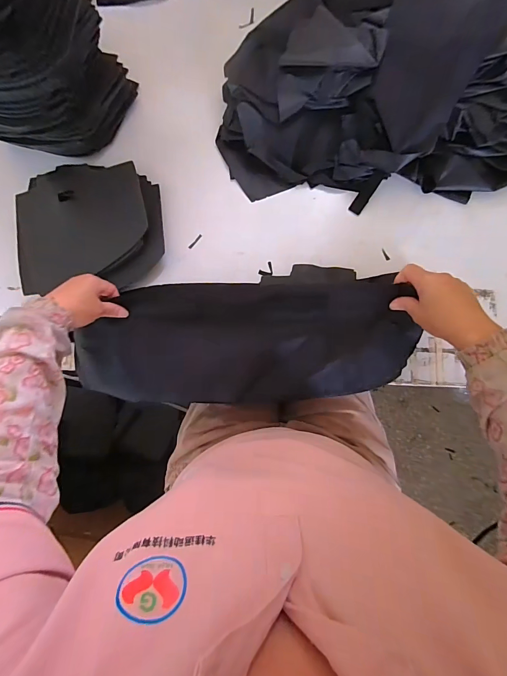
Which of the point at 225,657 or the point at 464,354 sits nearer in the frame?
the point at 225,657

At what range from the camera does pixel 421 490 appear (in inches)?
46.89

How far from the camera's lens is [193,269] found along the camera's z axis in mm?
569

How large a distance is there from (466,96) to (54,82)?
588mm

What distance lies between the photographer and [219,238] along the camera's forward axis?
1.892ft

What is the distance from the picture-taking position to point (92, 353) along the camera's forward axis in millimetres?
542

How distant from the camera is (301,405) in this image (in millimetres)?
557

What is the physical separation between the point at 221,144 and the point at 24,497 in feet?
1.889

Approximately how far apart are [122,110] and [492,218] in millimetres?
647

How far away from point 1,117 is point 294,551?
2.372 feet

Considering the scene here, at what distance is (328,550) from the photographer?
0.253 m

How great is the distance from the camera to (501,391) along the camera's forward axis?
13.85 inches

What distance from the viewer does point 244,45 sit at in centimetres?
52.4

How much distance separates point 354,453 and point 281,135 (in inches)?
19.75

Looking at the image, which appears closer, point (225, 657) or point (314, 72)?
point (225, 657)

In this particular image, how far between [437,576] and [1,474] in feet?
1.226

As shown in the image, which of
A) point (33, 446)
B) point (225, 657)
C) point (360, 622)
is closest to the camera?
point (225, 657)

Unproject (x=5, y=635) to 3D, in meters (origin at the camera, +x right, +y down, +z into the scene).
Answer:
(-0.148, 0.177, 0.200)

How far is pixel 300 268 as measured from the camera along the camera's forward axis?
0.534 metres

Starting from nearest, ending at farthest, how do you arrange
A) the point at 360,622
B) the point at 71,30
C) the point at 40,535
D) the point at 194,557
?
1. the point at 360,622
2. the point at 194,557
3. the point at 40,535
4. the point at 71,30

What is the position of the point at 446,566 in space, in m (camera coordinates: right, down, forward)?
(0.139, 0.165, 0.241)

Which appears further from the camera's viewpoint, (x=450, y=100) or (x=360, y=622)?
(x=450, y=100)

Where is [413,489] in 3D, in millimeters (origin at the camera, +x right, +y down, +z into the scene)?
(574, 546, 1204)
